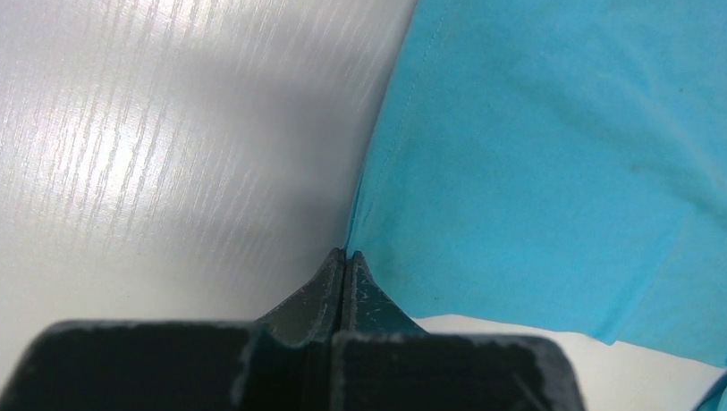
depth of the point at x=553, y=231
A: 9.0 cm
B: 19.2 cm
C: 4.3 cm
D: 2.0 cm
B
Let me know the depth of the point at x=134, y=89.
A: 19.8 cm
B: 7.3 cm
C: 32.7 cm
D: 12.0 cm
D
What's the depth to the point at x=666, y=356?
A: 38.3 cm
B: 78.4 cm
C: 26.8 cm
D: 54.8 cm
C
If you measured straight from the point at x=72, y=115 to the point at x=666, y=356 with a ruler, what would you get?
A: 145.1 cm
B: 36.5 cm
C: 72.8 cm
B
What's the depth to the point at x=72, y=115?
A: 11.8 cm
B: 21.0 cm
A
